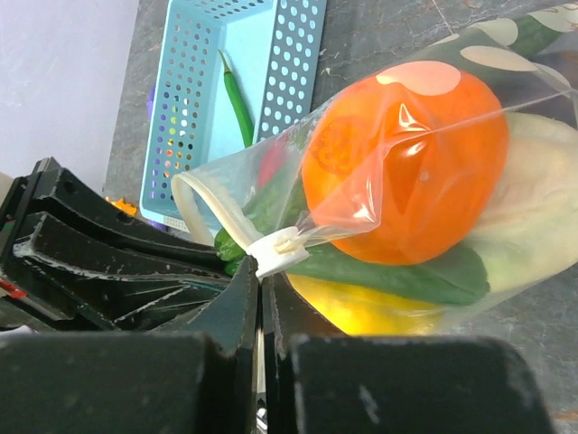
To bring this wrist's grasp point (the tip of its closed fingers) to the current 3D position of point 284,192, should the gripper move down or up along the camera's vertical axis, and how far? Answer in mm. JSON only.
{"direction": "up", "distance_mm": 27}

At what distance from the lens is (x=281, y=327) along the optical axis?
0.082 metres

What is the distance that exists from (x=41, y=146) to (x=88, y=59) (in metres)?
0.201

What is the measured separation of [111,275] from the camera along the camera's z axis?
186mm

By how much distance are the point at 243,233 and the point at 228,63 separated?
18.13 inches

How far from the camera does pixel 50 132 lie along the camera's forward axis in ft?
2.474

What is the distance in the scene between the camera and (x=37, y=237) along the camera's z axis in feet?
0.536

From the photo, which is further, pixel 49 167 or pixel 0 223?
pixel 49 167

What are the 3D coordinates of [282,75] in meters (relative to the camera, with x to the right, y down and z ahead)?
(-0.007, -0.139, 0.385)

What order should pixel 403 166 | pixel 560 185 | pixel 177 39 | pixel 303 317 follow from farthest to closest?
pixel 177 39 → pixel 560 185 → pixel 403 166 → pixel 303 317

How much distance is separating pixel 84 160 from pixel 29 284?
743 millimetres

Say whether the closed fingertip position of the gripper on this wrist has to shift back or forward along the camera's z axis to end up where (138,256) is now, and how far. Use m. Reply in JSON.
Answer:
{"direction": "forward", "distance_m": 0.052}

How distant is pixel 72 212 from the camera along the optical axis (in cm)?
18.4

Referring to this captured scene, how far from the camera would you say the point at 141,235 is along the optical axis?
0.209 m

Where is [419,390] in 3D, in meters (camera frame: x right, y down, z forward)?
(0.010, 0.014, 0.032)

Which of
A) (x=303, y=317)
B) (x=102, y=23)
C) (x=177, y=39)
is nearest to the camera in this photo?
(x=303, y=317)

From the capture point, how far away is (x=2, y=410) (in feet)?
0.095

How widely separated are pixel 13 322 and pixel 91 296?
4.7 centimetres

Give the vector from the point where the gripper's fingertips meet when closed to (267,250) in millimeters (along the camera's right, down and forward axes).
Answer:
(4, -7, -22)

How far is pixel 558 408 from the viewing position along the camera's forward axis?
10.75 inches

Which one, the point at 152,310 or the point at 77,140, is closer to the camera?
the point at 152,310

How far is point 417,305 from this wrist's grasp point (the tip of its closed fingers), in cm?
6.7

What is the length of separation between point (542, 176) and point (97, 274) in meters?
0.199

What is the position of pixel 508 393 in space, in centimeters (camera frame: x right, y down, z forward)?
(1.8, 1.4, 3.2)

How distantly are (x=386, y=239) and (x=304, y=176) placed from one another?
38 mm

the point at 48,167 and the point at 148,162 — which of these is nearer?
the point at 48,167

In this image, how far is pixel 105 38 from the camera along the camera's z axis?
77.3 centimetres
